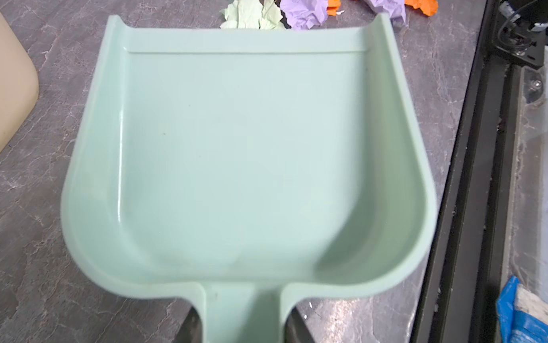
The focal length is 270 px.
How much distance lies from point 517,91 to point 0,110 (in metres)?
0.570

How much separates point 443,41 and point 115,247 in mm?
467

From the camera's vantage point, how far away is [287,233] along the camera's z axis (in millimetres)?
123

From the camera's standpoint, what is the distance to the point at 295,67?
0.459ft

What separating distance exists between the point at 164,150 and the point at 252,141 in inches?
1.72

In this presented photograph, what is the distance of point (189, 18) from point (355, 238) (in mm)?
325

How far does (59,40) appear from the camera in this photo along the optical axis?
275 millimetres

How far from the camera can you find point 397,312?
236 mm

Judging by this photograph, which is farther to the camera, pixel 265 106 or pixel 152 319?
pixel 152 319

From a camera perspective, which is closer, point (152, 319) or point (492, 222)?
point (152, 319)

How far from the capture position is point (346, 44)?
145mm

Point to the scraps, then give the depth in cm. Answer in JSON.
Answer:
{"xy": [303, 2], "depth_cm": 35.9}

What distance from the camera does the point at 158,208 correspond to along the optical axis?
120 mm

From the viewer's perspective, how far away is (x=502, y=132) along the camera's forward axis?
34.5 cm

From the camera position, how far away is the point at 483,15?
445mm

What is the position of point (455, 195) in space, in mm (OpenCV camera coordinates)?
(181, 22, 295)

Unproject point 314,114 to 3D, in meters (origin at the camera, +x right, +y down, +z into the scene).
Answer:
(0.019, -0.027, 0.136)

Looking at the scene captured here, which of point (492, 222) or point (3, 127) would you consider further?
point (492, 222)

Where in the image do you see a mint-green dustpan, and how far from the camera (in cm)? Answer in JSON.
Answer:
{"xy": [245, 150], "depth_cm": 12.9}
